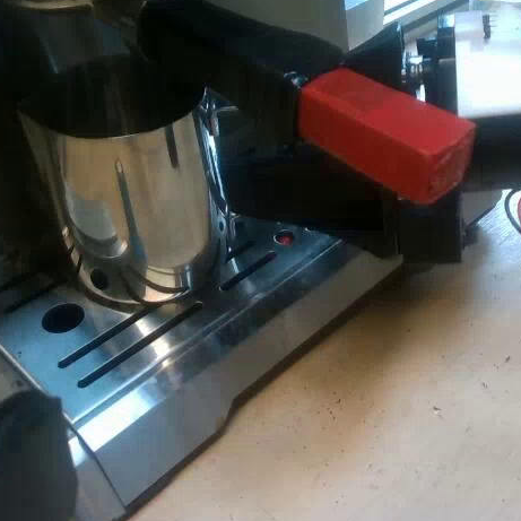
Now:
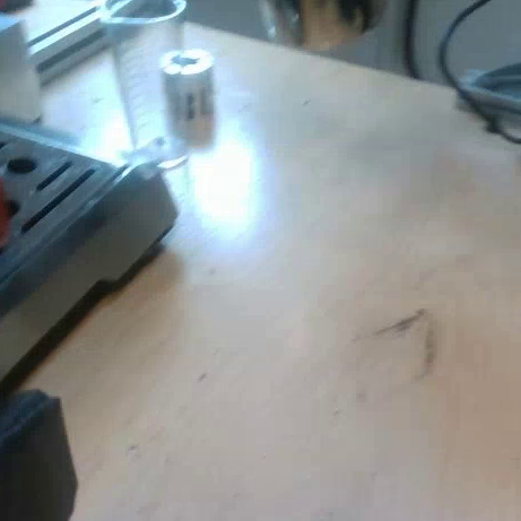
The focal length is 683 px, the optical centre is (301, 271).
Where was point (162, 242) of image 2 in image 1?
[480, 222]
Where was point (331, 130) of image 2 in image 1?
out of view
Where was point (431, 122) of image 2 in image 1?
out of view
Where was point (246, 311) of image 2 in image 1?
out of view
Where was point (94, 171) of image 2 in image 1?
hidden
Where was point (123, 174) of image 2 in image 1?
hidden
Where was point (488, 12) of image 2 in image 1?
out of view
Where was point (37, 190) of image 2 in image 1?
hidden
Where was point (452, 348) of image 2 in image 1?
out of view
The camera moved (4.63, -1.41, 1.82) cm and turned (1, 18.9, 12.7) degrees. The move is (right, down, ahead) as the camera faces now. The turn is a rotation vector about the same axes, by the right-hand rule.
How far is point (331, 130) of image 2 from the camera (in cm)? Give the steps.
In image 1: out of view, so can't triangulate
Estimated depth ≈ 56.5 cm
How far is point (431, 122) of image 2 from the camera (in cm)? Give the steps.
In image 1: out of view, so can't triangulate
Estimated depth ≈ 58.3 cm
